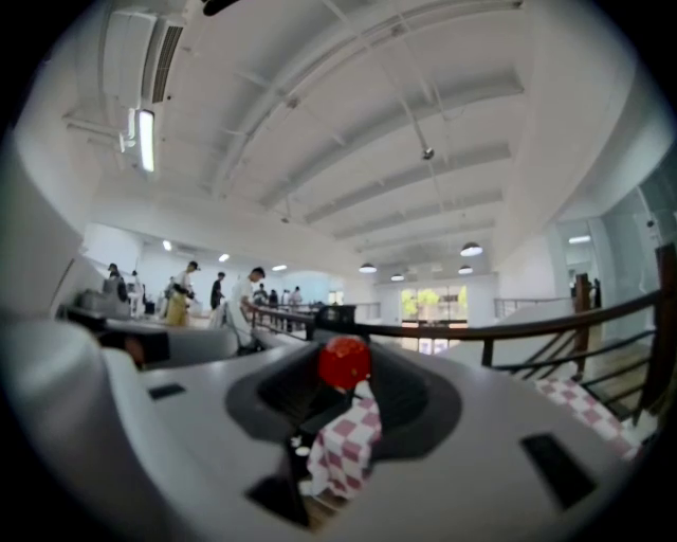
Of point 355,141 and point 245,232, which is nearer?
point 355,141

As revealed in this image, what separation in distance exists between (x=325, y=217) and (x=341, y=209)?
65.7 centimetres

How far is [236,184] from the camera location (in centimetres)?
312.4

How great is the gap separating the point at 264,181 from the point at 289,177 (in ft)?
2.000

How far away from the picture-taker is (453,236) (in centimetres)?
490.0

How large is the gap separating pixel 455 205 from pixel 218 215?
631.2cm

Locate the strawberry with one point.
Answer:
(345, 363)

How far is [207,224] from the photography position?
3225mm

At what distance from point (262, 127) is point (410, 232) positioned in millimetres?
5281

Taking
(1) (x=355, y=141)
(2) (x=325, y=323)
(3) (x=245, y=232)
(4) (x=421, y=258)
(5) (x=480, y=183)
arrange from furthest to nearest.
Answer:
(4) (x=421, y=258) → (3) (x=245, y=232) → (5) (x=480, y=183) → (1) (x=355, y=141) → (2) (x=325, y=323)

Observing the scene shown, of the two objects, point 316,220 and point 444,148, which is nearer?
point 444,148

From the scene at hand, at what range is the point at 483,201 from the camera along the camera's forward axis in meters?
3.178

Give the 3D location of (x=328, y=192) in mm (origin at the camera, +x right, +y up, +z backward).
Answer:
(-344, 1931, -3860)

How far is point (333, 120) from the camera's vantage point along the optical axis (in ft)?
6.221

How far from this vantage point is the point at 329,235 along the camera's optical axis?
608.4 cm

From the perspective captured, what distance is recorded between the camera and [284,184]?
3406 millimetres

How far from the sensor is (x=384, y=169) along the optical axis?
305.8 cm

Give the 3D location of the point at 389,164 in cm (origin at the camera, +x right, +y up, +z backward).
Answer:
(99.6, 213.3, -290.3)
